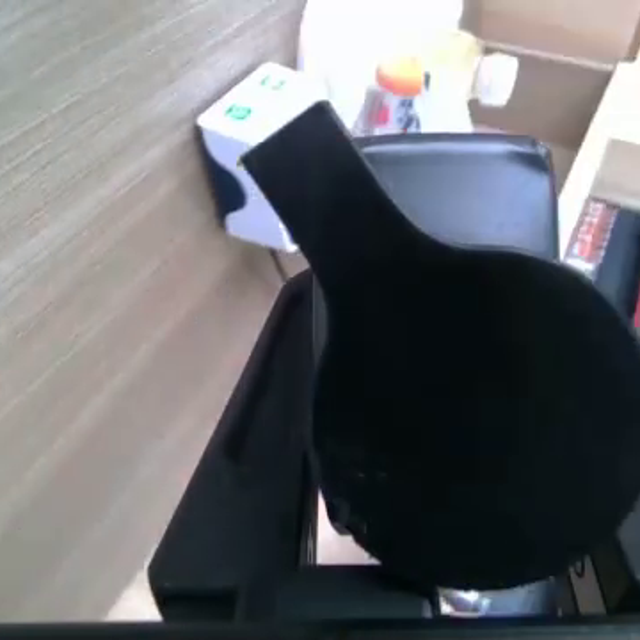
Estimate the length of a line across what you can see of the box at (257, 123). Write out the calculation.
Physical span ~ 13.7 cm
Edge pixels: (237, 237), (268, 62)
Span in the image = sqrt((268 - 237)**2 + (237 - 62)**2) = 178 px
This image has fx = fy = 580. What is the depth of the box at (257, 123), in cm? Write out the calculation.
Depth = focal length * physical span / span in the image = 580 * 13.7 / 178 = 44.6 cm
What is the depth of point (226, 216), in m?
0.476
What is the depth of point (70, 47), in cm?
30.2
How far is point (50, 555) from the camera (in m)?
0.454
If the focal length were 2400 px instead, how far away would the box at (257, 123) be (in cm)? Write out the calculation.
Depth = focal length * physical span / span in the image = 2400 * 13.7 / 178 = 184.7 cm
